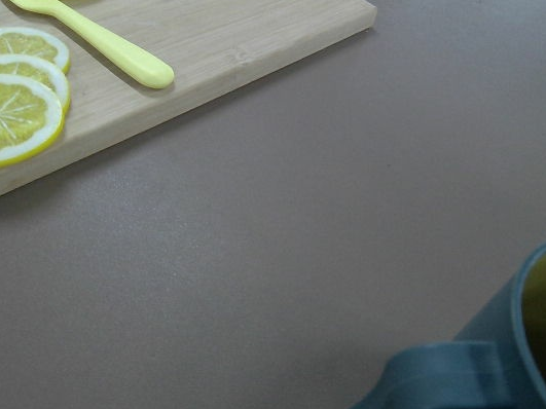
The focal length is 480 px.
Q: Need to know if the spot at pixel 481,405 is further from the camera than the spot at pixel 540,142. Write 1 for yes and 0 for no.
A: 0
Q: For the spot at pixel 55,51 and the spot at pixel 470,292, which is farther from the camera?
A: It would be the spot at pixel 55,51.
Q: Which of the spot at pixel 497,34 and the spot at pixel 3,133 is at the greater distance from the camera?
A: The spot at pixel 497,34 sits farther back.
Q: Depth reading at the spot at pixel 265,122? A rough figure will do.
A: Roughly 30 cm from the viewpoint.
